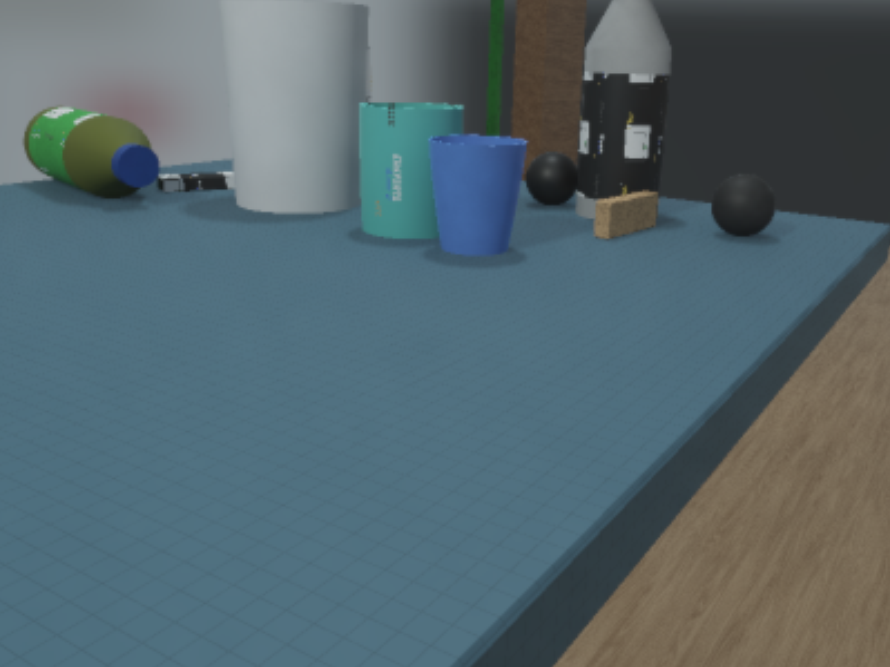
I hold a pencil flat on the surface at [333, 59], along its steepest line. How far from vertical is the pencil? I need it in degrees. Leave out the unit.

2

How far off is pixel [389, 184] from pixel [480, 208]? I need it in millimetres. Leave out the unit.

75

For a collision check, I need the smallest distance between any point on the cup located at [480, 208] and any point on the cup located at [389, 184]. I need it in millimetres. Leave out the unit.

5

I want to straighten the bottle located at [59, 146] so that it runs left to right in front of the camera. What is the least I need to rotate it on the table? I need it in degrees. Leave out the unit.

51

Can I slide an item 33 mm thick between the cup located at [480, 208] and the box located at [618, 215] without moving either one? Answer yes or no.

Yes.

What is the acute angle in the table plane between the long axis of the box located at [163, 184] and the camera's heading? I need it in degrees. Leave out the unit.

60

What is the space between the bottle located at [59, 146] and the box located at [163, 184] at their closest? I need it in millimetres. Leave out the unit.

15

